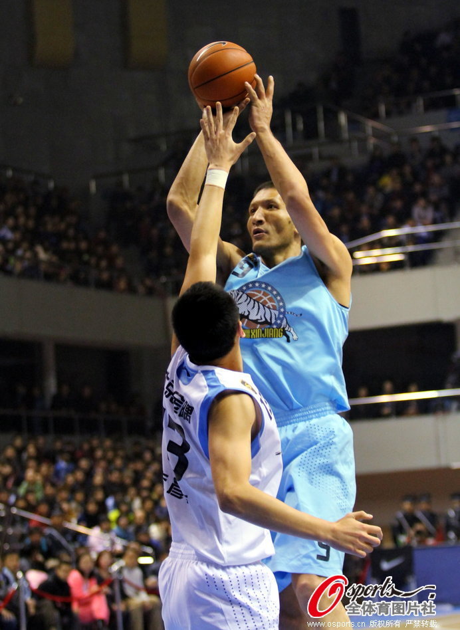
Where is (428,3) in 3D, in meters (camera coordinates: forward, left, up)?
(28.61, -5.95, 9.34)

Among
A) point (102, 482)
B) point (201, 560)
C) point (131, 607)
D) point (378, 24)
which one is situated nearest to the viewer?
point (201, 560)

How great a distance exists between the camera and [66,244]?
2162 centimetres

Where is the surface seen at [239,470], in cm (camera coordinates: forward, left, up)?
(270, -3, -44)

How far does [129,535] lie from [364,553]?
1083 cm

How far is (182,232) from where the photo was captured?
166 inches

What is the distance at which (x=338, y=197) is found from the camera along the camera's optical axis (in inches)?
866

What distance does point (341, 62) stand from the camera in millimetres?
28000

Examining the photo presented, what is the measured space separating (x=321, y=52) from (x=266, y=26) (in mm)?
1881

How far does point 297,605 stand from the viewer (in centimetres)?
414

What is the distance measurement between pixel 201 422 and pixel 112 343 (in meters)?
19.1

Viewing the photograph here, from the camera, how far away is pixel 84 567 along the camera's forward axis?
431 inches

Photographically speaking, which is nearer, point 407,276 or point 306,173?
point 407,276

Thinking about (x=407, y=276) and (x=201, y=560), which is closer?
(x=201, y=560)

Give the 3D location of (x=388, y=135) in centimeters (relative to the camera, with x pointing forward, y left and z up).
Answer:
(2364, -393, 444)

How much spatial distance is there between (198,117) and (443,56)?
7.01 metres

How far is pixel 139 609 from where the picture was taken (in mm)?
11008

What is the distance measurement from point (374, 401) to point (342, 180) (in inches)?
271

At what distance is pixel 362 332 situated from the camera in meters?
22.0

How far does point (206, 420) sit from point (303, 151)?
21042mm

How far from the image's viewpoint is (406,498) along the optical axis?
15828 millimetres

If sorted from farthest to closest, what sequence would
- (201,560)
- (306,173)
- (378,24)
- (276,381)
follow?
(378,24)
(306,173)
(276,381)
(201,560)

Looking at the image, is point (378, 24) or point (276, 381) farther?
point (378, 24)
